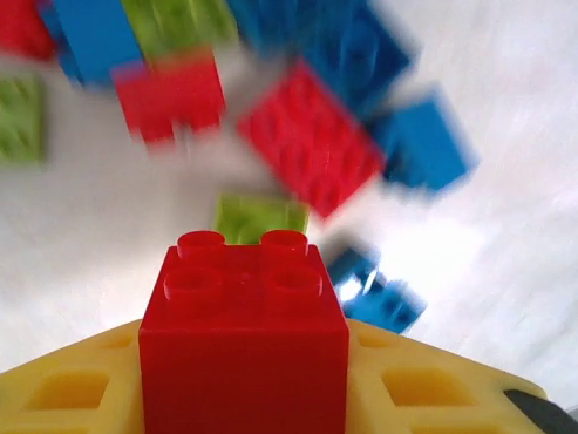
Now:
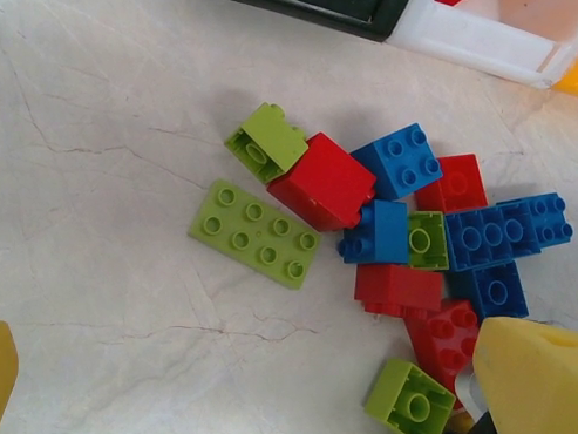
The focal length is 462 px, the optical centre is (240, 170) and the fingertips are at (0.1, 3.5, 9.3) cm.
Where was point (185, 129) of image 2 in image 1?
out of view
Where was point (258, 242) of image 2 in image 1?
out of view
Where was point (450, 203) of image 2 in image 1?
out of view
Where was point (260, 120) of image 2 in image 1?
out of view
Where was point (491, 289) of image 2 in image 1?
[348, 45]
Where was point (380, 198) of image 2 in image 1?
out of view
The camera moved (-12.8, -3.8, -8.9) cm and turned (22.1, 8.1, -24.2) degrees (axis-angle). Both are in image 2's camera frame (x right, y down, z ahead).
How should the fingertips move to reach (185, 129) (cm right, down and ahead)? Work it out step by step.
Match in image 1: out of view, so can't triangulate
Depth by eye ≈ 24.3 cm
Right of the camera = (x - centre x) × depth / focal length = (185 - 240) × 24.3 / 462 = -2.9 cm
Down from the camera = (y - centre y) × depth / focal length = (129 - 170) × 24.3 / 462 = -2.2 cm
Offset = (right, down, depth) - fingertips = (-2.9, -2.2, 24.3) - (0.1, 3.5, 9.3) = (-3.0, -5.7, 15.0) cm
Would the fingertips close on that exact spot? no
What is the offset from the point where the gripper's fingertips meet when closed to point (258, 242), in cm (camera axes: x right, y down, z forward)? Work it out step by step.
Match in image 1: out of view, so can't triangulate
Depth by eye ≈ 23.2 cm
Right of the camera = (x - centre x) × depth / focal length = (258 - 240) × 23.2 / 462 = 0.9 cm
Down from the camera = (y - centre y) × depth / focal length = (242 - 170) × 23.2 / 462 = 3.6 cm
Offset = (right, down, depth) - fingertips = (0.9, 3.6, 23.2) - (0.1, 3.5, 9.3) = (0.8, 0.1, 13.9) cm
Would the fingertips close on that exact spot? no
